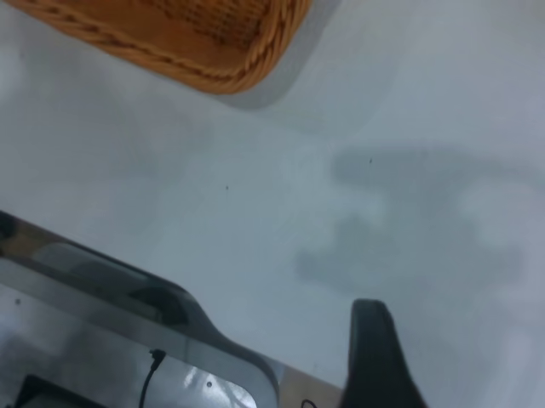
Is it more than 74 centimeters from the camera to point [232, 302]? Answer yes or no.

no

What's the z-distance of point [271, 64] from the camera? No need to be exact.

I'd say 30 centimeters.

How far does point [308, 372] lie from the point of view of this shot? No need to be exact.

Roughly 40 centimeters from the viewpoint.

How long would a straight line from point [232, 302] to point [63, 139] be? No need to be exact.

About 18 centimeters apart.

